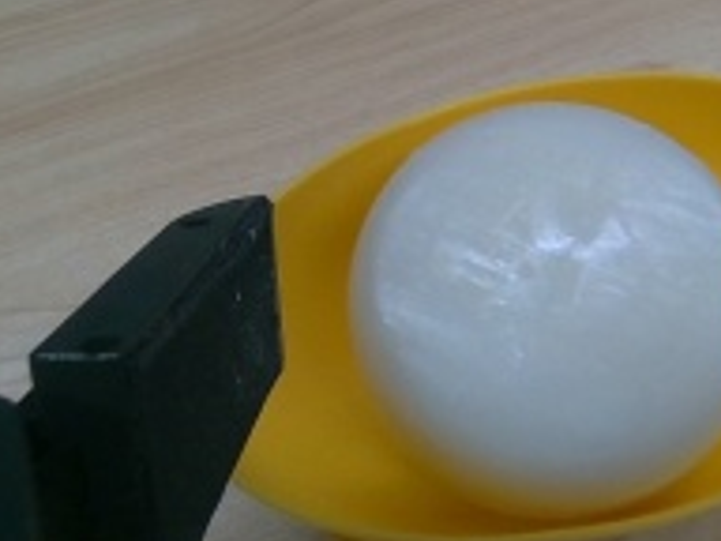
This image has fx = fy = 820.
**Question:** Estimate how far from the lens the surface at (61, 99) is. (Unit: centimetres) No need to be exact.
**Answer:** It's roughly 22 centimetres from the lens.

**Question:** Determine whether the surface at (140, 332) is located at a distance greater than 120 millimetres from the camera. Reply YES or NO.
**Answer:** NO.

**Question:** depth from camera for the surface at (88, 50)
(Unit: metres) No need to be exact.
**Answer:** Somewhere near 0.22 metres.

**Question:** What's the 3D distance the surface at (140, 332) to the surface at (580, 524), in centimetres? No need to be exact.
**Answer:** I get 8 centimetres.

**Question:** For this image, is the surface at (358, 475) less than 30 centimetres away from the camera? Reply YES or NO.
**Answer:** YES.

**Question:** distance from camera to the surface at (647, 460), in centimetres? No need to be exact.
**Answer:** Somewhere near 11 centimetres.

